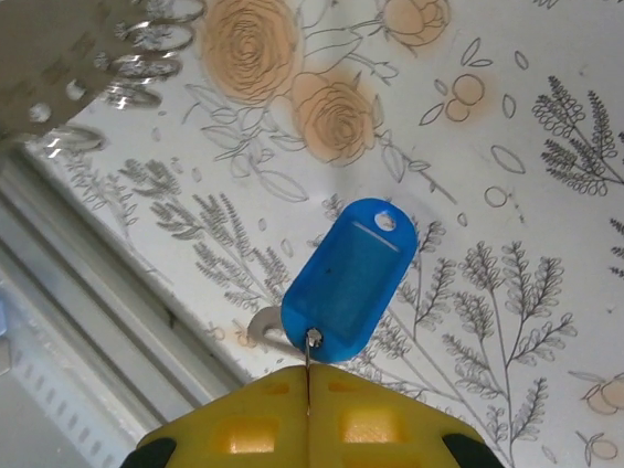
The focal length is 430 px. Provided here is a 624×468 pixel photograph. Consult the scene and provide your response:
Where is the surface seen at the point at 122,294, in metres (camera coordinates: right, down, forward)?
(-0.097, 0.031, 0.218)

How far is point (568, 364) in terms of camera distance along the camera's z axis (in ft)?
0.44

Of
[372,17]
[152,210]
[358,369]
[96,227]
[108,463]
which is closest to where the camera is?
[372,17]

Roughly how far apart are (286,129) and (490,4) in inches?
2.82

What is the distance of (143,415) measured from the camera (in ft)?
0.77

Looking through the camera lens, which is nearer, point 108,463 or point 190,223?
point 190,223

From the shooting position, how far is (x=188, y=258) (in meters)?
0.19

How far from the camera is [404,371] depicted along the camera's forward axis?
15.7 centimetres

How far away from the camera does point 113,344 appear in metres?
0.23

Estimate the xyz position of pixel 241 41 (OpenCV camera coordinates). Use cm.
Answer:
(-2.5, -6.7, 14.7)

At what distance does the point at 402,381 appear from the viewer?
0.16 metres

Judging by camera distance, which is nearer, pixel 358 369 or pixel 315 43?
pixel 315 43

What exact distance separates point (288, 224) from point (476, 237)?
65 mm

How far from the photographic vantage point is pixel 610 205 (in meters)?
0.12

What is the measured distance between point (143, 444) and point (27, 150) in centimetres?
20.8

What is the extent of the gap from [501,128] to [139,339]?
0.19 metres

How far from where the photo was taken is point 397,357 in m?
0.16

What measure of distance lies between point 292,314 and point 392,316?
0.216 feet

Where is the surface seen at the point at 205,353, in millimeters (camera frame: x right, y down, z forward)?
(-51, 57, 207)

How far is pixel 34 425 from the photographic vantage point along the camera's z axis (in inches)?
11.39

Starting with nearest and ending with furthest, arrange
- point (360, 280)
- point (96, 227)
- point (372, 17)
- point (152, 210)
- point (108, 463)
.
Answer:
point (360, 280) < point (372, 17) < point (152, 210) < point (96, 227) < point (108, 463)

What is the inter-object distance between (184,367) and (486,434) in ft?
0.44

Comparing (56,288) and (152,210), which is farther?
(56,288)
